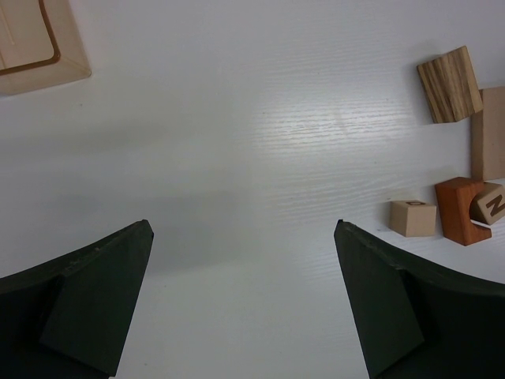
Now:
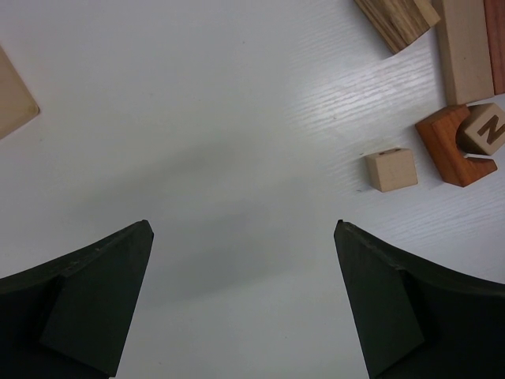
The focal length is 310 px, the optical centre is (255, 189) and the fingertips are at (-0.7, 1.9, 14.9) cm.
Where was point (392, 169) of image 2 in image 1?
[418, 219]
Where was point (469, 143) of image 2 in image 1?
[477, 211]
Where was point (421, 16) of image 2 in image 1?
[471, 102]
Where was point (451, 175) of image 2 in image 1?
[457, 234]
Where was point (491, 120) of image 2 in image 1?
[497, 197]
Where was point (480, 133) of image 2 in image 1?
[487, 206]
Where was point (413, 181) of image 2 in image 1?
[429, 233]
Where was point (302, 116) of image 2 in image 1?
[349, 153]
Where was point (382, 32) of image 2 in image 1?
[433, 103]
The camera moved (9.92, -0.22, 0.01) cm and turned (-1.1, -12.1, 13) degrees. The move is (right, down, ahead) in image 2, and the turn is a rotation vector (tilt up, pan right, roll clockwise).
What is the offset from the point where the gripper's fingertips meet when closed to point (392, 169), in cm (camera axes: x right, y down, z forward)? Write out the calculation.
In image 1: (418, 219)
Lens distortion: small
Corrected for the turn = (418, 219) rotated by (1.1, 12.1, -13) degrees = (515, 166)
Parallax in x = 515 − 392 = 123 px
Pixels from centre = 515 − 255 = 260 px
Depth = (focal length × move right − pixels from centre × move ahead) ÷ parallax = (310 × 9.92 − 260 × 0.01) ÷ 123 = (3075.2 − 2.6) ÷ 123 = 3072.6 ÷ 123 = 25.0 cm
Right of the camera = (x − centre x) × depth ÷ focal length = (392 − 255) × 25.0 ÷ 310 = 11.0 cm
Down from the camera = (y − centre y) × depth ÷ focal length = (169 − 189) × 25.0 ÷ 310 = -1.6 cm
From the fingertips = (right, down, depth) − fingertips = (11.0, -1.6, 25.0) − (-0.7, 1.9, 14.9) = (11.7, -3.5, 10.1) cm
Between the fingers? no
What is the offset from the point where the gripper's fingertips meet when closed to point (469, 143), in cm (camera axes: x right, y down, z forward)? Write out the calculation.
In image 1: (477, 211)
Lens distortion: small
Corrected for the turn = (477, 211) rotated by (1.1, 12.1, -13) degrees = (594, 140)
Parallax in x = 594 − 469 = 125 px
Pixels from centre = 594 − 255 = 339 px
Depth = (focal length × move right − pixels from centre × move ahead) ÷ parallax = (310 × 9.92 − 339 × 0.01) ÷ 125 = (3075.2 − 3.39) ÷ 125 = 3071.81 ÷ 125 = 24.6 cm
Right of the camera ≈ 17.2 cm
Down from the camera ≈ -3.7 cm
From the fingertips = (right, down, depth) − fingertips = (17.2, -3.7, 24.6) − (-0.7, 1.9, 14.9) = (17.9, -5.6, 9.7) cm
Between the fingers? no
